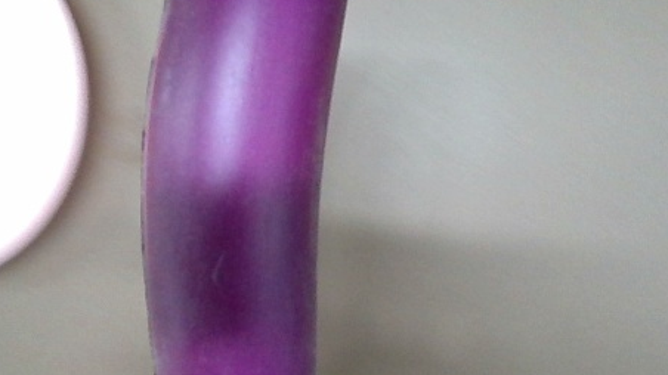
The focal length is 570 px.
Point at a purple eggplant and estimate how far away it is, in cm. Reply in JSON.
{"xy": [254, 8], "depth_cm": 8.8}
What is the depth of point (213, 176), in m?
0.093
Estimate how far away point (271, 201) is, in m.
0.096
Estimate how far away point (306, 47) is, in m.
0.090
